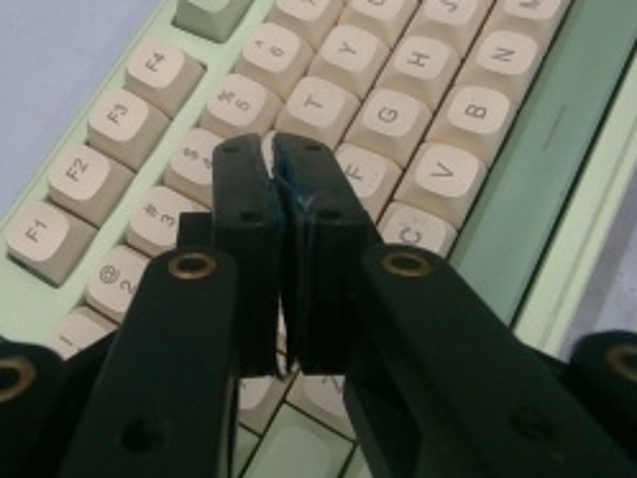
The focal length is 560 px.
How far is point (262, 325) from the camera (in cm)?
8.8
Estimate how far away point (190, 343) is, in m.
0.064
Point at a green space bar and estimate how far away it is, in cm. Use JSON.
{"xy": [495, 256], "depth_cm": 12.6}
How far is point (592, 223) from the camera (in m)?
0.131
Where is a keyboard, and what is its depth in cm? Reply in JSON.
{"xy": [454, 42], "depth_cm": 15.0}
